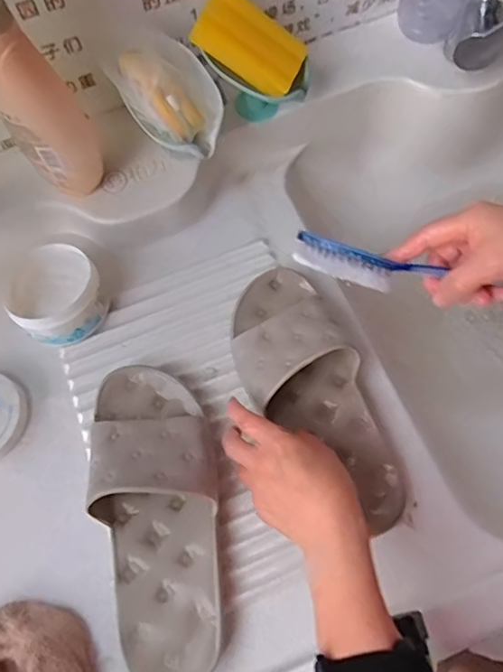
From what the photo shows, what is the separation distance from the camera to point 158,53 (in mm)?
531

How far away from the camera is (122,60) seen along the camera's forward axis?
0.519 metres

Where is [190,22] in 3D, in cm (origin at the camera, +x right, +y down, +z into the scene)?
(-6.3, -32.3, 55.8)

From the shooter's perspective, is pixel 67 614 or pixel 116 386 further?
pixel 116 386

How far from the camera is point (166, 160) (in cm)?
59.2

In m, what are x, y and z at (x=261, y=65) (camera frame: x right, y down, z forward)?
(0.010, -0.266, 0.532)

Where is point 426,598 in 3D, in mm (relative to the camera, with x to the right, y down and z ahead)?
(145, 217, 445)

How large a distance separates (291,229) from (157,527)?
348 mm

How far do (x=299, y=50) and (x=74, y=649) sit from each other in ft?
1.927

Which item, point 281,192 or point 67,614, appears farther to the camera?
point 281,192

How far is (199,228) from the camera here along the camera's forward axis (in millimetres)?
627

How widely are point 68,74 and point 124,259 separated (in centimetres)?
19.7

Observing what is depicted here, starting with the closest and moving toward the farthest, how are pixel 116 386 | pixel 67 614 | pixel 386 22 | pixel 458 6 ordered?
pixel 67 614 < pixel 116 386 < pixel 458 6 < pixel 386 22

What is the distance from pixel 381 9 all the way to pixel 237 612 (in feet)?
2.200

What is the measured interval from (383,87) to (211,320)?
1.102 ft

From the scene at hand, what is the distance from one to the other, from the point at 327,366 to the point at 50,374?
282 mm

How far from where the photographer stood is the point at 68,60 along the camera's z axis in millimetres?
551

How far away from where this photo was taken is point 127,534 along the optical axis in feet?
1.515

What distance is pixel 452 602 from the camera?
441mm

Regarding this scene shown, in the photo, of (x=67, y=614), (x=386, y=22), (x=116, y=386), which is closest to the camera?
(x=67, y=614)

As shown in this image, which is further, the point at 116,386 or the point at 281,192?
the point at 281,192

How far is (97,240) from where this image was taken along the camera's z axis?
0.615 metres

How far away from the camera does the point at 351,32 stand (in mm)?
650
